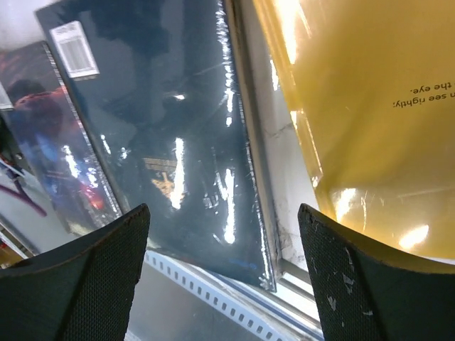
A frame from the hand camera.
### If the image were rotated 90 degrees clockwise, would the dark blue book seen at <164, 128> be above or below the yellow book seen at <370, 106>?
A: above B: below
A

### With focus locked on the dark blue book seen at <164, 128>, does the yellow book seen at <370, 106> sit behind the focus or in front of the focus?
A: in front of the focus B: behind the focus
A

### Is the sign of range_to(the yellow book seen at <370, 106>) minus range_to(the dark blue book seen at <164, 128>) negative or positive?
A: negative B: positive
A

